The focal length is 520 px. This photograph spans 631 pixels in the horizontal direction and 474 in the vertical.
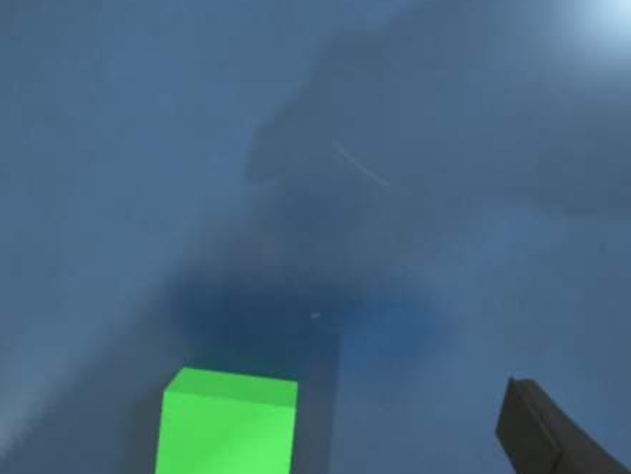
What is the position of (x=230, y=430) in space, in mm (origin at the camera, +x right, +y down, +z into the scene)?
(-24, 55, 150)

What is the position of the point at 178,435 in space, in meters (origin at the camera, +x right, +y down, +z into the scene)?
(-0.039, 0.057, 0.150)

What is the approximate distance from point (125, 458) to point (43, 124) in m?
0.115

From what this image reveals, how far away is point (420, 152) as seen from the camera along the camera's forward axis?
168 mm

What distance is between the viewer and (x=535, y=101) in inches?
6.58

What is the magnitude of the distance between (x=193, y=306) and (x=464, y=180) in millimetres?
97

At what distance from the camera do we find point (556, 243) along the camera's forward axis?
170 mm

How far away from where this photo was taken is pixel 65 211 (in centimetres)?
16.8

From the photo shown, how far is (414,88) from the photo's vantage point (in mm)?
167

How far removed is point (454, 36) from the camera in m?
0.166

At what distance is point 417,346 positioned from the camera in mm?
171

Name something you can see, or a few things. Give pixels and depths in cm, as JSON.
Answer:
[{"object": "block", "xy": [223, 458], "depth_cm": 15.0}]

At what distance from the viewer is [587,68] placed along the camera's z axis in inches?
6.56

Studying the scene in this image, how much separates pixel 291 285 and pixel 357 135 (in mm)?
53
